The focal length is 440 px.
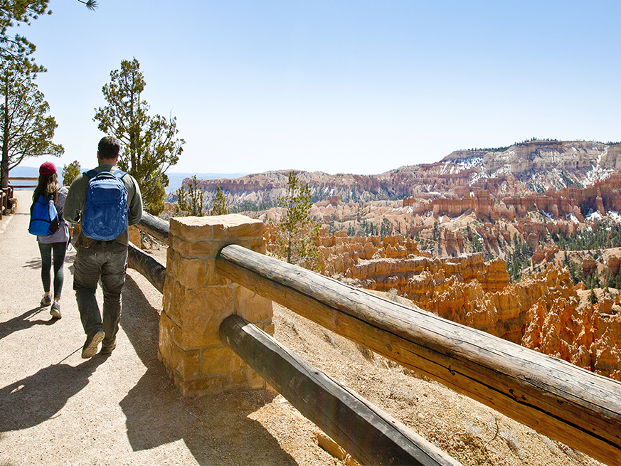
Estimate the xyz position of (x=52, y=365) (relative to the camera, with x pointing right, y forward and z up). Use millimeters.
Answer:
(-2176, 3699, -1116)

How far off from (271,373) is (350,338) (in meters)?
0.68

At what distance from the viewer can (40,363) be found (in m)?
3.71

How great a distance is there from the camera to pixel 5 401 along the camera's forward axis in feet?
10.1

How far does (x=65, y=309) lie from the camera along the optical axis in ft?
16.5

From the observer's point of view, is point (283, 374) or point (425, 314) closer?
point (425, 314)

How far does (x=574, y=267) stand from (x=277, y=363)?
233 feet

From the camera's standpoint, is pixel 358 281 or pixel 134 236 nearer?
pixel 134 236

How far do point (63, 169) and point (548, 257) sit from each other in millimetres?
71366

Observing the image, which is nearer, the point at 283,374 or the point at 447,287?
the point at 283,374

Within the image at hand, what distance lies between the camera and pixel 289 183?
649 inches

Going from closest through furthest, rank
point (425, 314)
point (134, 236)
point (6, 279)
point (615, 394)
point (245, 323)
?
point (615, 394), point (425, 314), point (245, 323), point (6, 279), point (134, 236)

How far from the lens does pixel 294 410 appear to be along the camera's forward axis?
321 cm

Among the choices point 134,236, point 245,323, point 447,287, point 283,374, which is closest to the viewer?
point 283,374

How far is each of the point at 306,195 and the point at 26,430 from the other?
14.3 m

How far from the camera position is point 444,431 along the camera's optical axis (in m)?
3.23

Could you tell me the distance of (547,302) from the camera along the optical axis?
27.9m

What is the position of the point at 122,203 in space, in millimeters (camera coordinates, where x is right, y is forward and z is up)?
(-1435, 3350, 223)

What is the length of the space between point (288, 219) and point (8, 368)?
1341cm

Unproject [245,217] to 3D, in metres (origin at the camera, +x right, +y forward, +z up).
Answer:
(-0.53, 3.55, 0.13)

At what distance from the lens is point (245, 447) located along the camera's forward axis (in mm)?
2713

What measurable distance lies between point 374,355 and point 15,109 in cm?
1607

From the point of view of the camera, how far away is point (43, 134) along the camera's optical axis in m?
17.3
